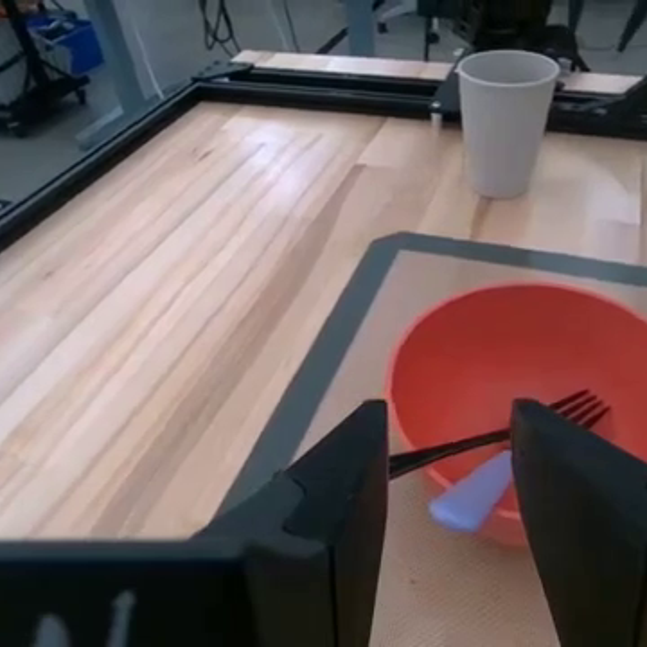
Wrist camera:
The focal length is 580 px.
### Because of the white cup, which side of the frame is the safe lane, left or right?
Left

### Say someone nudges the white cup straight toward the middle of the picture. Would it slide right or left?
Left

